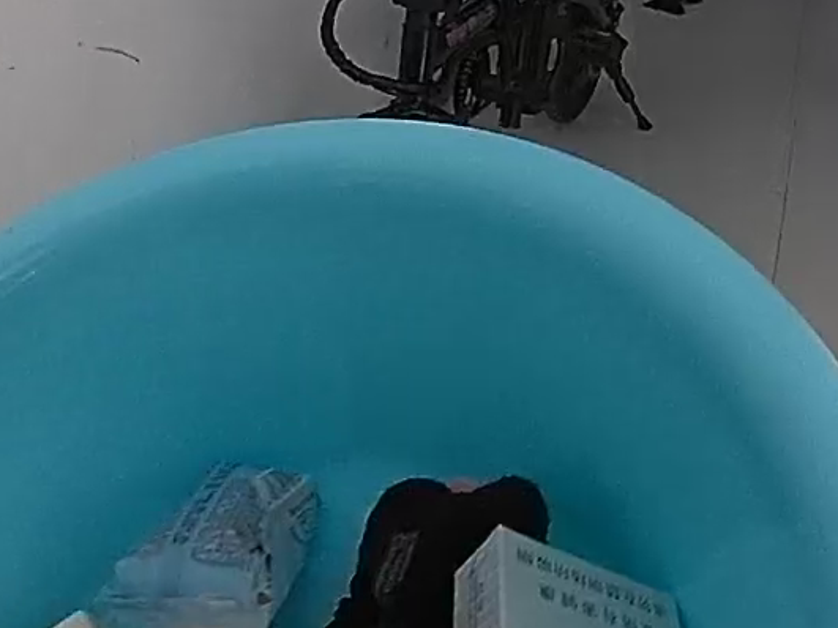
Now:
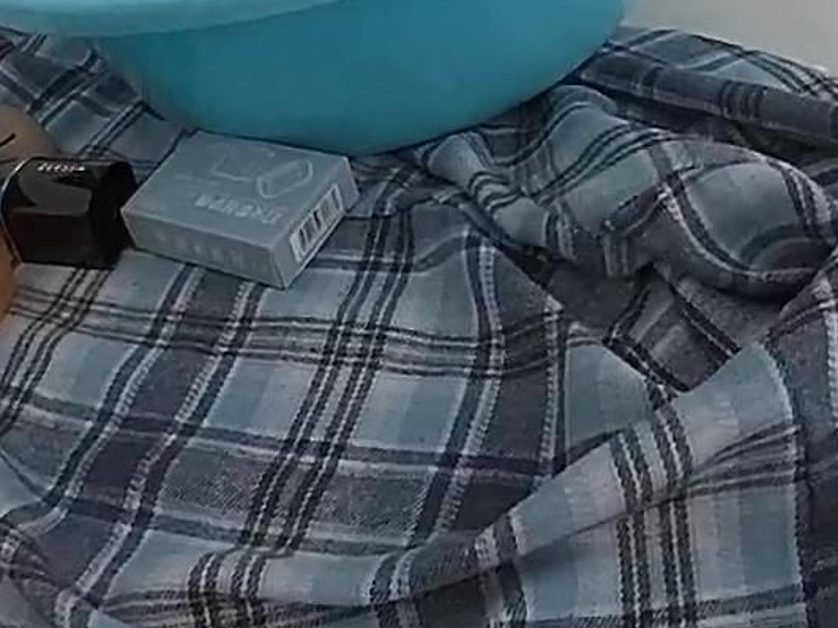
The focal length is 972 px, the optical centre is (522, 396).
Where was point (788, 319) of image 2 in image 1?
out of view
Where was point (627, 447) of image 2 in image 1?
out of view
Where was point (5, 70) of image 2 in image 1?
out of view
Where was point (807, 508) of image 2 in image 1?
out of view
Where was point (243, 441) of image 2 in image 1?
out of view
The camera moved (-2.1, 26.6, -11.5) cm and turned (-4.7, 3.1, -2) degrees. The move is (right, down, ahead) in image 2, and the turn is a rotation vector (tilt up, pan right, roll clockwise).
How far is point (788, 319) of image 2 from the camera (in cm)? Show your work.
Match in image 1: out of view, so can't triangulate
Estimated depth: about 22.3 cm
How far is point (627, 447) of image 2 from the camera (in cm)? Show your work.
Match in image 1: out of view, so can't triangulate
Estimated depth: about 21.0 cm
